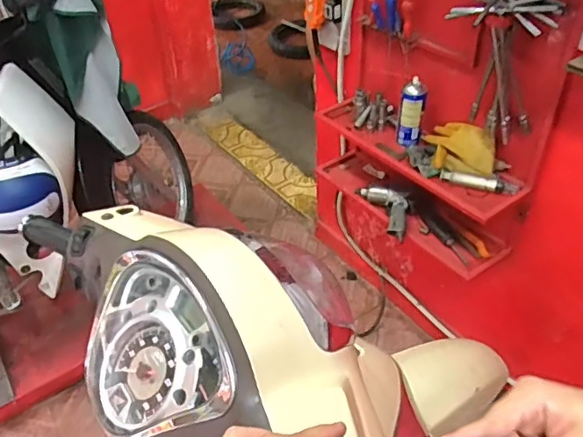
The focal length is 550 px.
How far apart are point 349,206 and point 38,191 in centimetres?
100.8

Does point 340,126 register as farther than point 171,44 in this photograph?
No

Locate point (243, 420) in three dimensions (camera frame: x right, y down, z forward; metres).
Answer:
(-0.036, 0.150, 0.408)

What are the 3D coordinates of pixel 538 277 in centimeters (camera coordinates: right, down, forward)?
(61.8, 14.7, 138.6)

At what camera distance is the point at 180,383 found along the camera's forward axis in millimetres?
449

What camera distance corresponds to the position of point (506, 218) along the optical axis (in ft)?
4.459

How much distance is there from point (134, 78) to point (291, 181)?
0.954 metres

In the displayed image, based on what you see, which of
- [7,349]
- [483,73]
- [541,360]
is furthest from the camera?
[7,349]

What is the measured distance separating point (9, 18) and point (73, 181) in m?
0.461

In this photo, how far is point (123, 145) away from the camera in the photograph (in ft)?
4.898

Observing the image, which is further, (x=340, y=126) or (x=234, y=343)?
(x=340, y=126)

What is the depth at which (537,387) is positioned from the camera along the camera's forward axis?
37.6 centimetres

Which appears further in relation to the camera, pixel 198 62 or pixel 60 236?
pixel 198 62

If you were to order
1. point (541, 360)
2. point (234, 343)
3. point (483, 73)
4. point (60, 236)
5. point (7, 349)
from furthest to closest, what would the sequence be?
point (7, 349) → point (541, 360) → point (483, 73) → point (60, 236) → point (234, 343)

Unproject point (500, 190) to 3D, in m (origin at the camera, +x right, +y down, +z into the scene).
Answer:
(0.485, -0.065, 1.279)

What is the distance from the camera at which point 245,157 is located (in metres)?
2.596

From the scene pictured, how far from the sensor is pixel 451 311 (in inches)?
65.47

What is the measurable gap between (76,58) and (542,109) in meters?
1.068

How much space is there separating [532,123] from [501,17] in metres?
0.251

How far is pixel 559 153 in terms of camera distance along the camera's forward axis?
3.868 ft

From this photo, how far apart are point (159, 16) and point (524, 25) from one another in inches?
76.15

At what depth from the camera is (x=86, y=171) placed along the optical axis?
1.587 m

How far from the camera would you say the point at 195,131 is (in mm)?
2779
